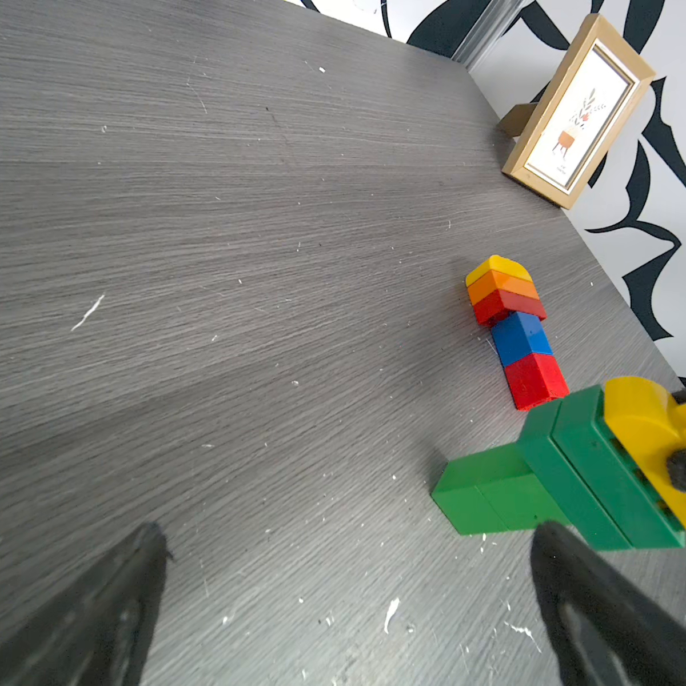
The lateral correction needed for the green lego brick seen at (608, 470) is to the right.
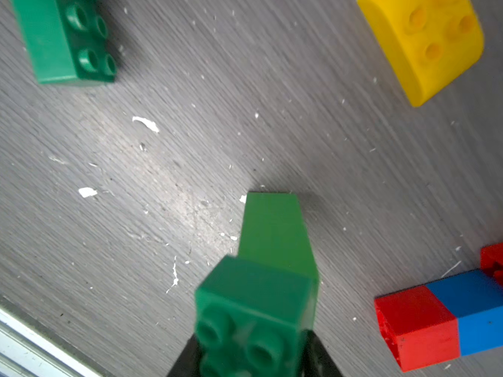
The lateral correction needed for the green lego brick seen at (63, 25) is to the left.
